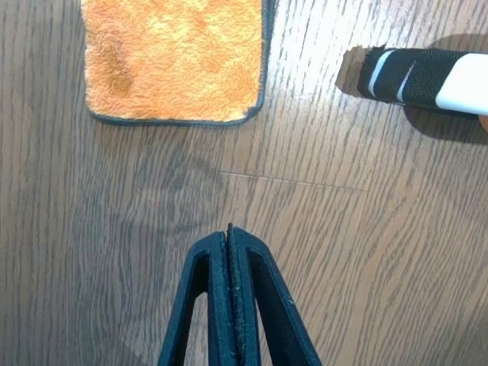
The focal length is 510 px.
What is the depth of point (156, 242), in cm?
45.4
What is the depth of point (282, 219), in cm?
44.1
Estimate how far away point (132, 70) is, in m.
0.396
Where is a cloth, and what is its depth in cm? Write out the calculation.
Position in the image: (173, 47)
Opposite edges: (85, 53), (268, 53)
Span in the image = 268 - 85 = 183 px
Real span ≈ 14.0 cm
Depth = focal length * real span / span in the image = 510 * 14.0 / 183 = 39.0 cm
